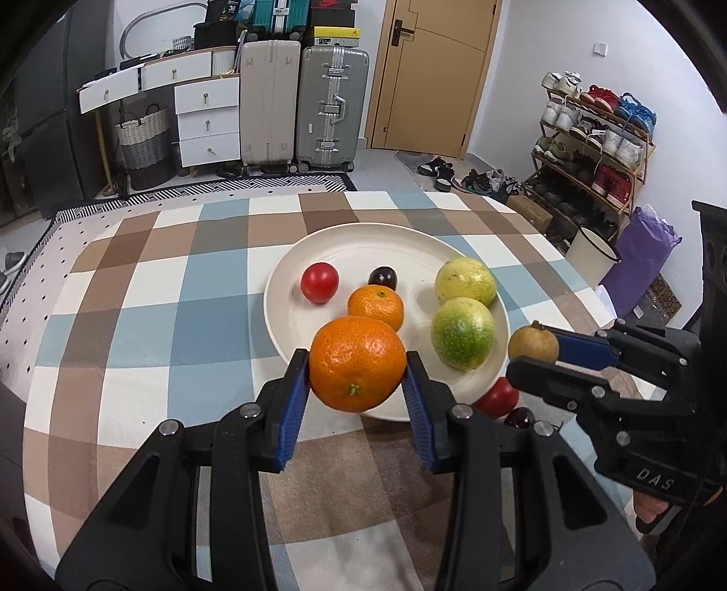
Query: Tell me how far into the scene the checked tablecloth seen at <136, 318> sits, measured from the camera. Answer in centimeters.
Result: Looks like 19.2 cm.
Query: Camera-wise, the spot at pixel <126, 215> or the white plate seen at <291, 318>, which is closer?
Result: The white plate seen at <291, 318> is closest.
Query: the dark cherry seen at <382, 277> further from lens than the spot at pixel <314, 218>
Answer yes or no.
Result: No.
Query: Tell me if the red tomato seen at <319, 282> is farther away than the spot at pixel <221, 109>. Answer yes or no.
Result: No.
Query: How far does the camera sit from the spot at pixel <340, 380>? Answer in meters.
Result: It's 0.099 m away.
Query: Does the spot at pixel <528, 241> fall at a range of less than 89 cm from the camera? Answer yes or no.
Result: Yes.
